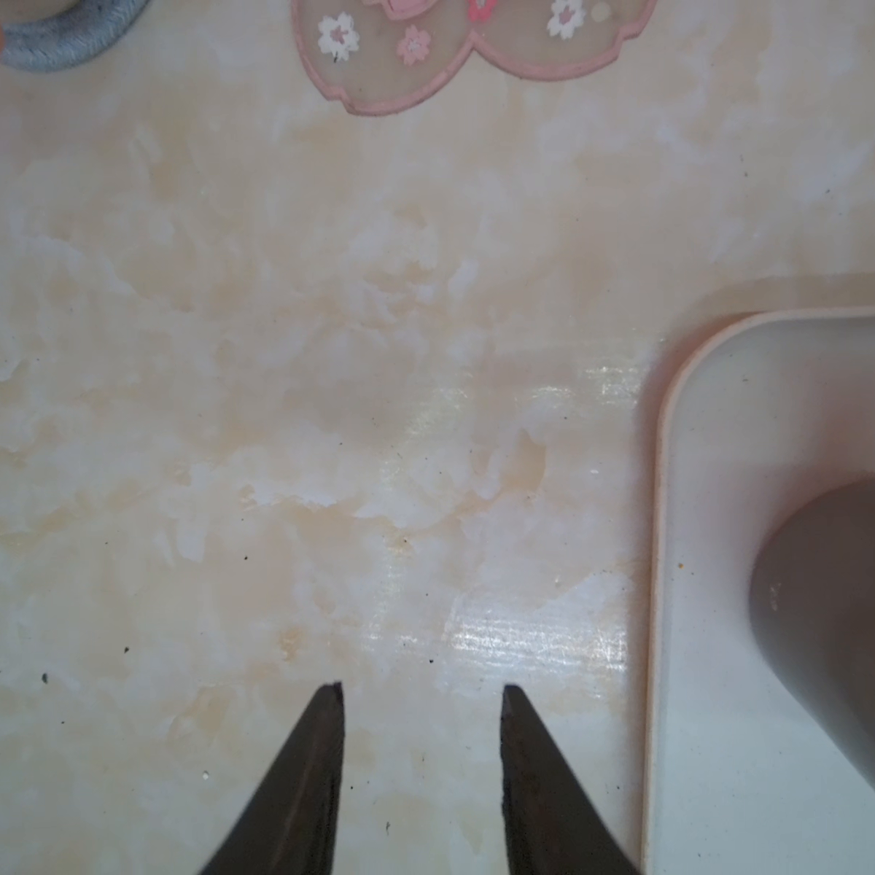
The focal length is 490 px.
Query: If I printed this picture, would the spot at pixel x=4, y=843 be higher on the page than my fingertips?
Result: No.
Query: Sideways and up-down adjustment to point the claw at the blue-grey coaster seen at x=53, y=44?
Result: 13.3 centimeters to the left, then 12.5 centimeters up.
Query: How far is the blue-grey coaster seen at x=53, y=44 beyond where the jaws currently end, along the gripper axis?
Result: Approx. 15.5 centimeters.
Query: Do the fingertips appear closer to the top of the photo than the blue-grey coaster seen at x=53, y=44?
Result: No.
